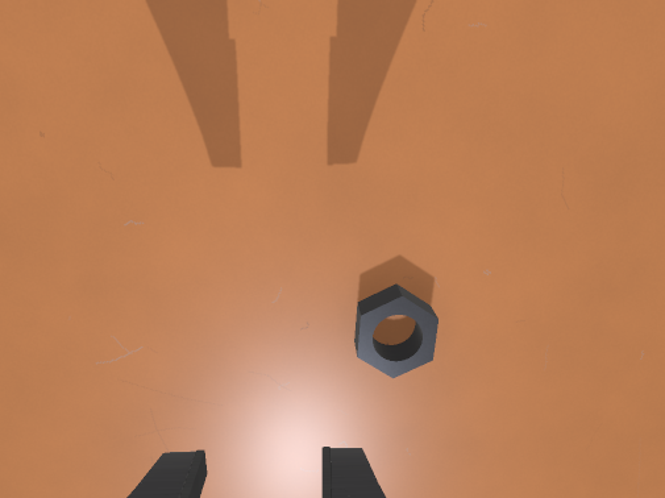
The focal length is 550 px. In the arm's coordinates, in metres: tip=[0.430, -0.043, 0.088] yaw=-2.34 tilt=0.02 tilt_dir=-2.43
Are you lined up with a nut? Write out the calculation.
Nut: at (403, 351)
Going straight down, the gripper lands at: (281, 329)
Gap right in the image ≈ 0.042 m
Gap up in the image ≈ -0.006 m
Image right, in the arm's axes = (cos(yaw), sin(yaw)) = (cos(-2.34), sin(-2.34)) = (-0.696, -0.718)
Image up, in the arm's axes = (-sin(yaw), cos(yaw)) = (0.718, -0.696)
Move = gap right · image right + gap up · image up = 0.042 · (-0.696, -0.718) + (-0.006) · (0.718, -0.696) = (-0.034, -0.026) m
Goal = tip + move = (0.430, -0.043) + (-0.034, -0.026) = (0.396, -0.069) m
Length of the move = √((-0.034)² + (-0.026)²) = 0.043 m
Lined up (within 0.02 m)? 0.043 ≥ 0.02, so no
